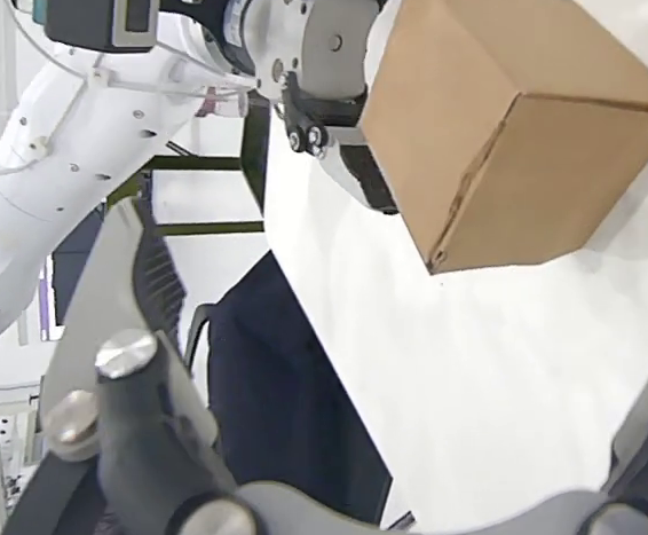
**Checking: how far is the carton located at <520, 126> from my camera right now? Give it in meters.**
Roughly 0.155 m from the viewpoint.

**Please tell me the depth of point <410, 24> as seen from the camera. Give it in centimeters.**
Estimated at 18.6 cm.

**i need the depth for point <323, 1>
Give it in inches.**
Somewhere near 9.3 in.

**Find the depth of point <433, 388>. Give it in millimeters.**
Around 379 mm.

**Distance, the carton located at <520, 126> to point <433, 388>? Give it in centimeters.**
Around 25.5 cm.

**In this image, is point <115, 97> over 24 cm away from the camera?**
yes

